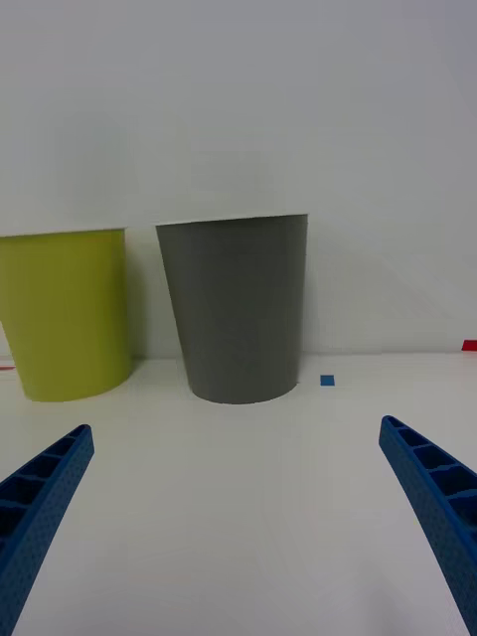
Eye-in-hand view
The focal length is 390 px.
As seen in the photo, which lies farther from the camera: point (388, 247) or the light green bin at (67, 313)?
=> point (388, 247)
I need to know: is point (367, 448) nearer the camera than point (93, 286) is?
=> yes
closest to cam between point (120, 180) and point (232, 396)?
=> point (232, 396)
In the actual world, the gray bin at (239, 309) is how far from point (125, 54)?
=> 42.4 cm
